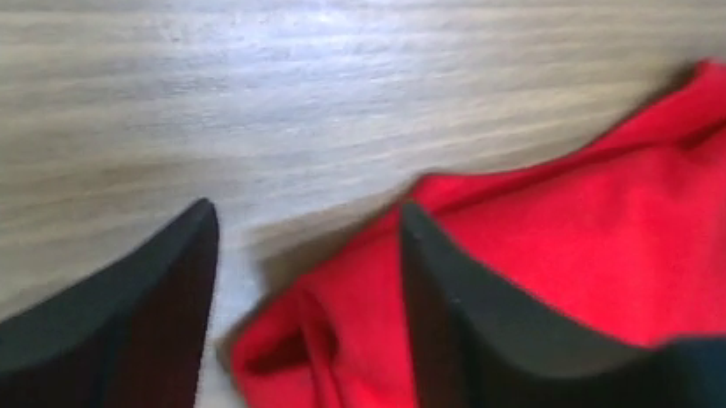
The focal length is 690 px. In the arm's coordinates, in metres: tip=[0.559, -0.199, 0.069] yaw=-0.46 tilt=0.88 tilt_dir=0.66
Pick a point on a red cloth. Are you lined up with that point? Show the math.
Red cloth: pixel (677, 225)
Spot straight below the gripper: (239, 183)
Offset right in the image ~ 0.148 m
Offset up in the image ~ -0.025 m
Image right, in the arm's axes = (cos(yaw), sin(yaw)) = (cos(-0.46), sin(-0.46)) = (0.896, -0.444)
Image up, in the arm's axes = (-sin(yaw), cos(yaw)) = (0.444, 0.896)
Move = offset right * image right + offset up * image up = 0.148 * (0.896, -0.444) + (-0.025) * (0.444, 0.896) = (0.122, -0.088) m
New position = tip + move = (0.559, -0.199) + (0.122, -0.088) = (0.681, -0.287) m
Distance to move = sqrt(0.122**2 + (-0.088)**2) = 0.150 m
Lined up (within 0.02 m)? 0.150 >= 0.02, so no
